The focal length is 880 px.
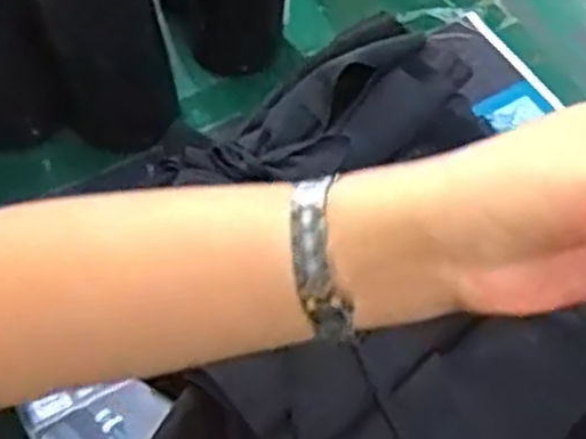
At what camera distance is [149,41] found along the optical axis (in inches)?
21.18

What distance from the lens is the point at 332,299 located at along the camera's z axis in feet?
1.012

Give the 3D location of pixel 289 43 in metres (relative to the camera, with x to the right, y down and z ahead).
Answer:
(-0.002, -0.120, 0.596)

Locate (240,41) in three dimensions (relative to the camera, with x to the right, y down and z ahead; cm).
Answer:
(-3.5, -11.9, 58.4)

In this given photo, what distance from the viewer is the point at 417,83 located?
0.455 m

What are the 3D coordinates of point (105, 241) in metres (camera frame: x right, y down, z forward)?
(-0.068, 0.007, 0.339)

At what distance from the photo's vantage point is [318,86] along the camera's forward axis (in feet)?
1.507

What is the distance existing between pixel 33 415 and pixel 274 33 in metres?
0.272

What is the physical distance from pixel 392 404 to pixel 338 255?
5.01 inches

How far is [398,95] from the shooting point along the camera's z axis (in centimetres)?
45.3

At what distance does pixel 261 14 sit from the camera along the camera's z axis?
1.868 feet

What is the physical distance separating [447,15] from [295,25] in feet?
0.365

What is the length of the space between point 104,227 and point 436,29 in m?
0.350

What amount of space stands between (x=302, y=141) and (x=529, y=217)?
197 mm

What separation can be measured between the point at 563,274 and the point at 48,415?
28.9cm

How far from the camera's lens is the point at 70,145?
570mm

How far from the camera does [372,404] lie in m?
0.399

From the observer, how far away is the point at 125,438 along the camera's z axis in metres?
0.473
